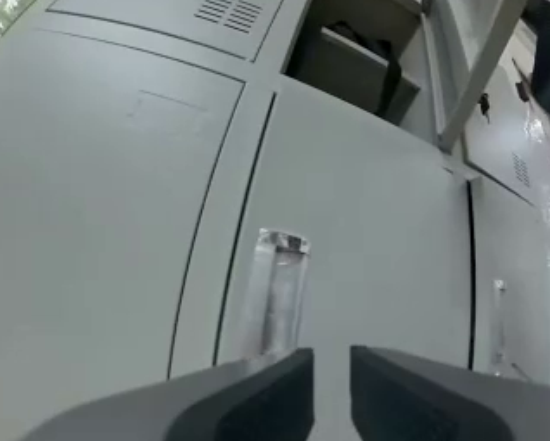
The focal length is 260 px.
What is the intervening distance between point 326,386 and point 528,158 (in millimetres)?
620

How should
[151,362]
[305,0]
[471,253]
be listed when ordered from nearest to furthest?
[151,362] → [471,253] → [305,0]

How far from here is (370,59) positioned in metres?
0.393

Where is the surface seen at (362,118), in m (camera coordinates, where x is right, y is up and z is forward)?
(0.097, 0.119, 0.277)

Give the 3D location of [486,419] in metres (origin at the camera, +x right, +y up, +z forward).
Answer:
(0.047, -0.048, 0.039)

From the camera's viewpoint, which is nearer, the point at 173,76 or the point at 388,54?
the point at 173,76

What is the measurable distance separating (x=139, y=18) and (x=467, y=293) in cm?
49.4

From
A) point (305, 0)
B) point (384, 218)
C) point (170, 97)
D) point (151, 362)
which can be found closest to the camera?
point (151, 362)

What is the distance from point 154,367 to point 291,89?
279mm

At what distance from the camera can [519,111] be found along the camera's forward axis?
0.451 metres

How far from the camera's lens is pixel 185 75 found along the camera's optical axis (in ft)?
0.766

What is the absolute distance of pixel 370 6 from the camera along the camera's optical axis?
45.9cm

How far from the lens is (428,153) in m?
0.295

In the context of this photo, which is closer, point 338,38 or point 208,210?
point 208,210

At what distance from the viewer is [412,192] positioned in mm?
270

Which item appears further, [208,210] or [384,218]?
[384,218]

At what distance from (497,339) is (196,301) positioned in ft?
1.146

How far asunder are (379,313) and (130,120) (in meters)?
0.280

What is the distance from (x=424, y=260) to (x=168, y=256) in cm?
24.8

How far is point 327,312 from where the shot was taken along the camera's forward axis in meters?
0.210

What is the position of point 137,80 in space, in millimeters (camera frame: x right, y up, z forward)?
(-130, 126, 220)

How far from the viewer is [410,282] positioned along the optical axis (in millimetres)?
239

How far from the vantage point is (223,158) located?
8.81 inches
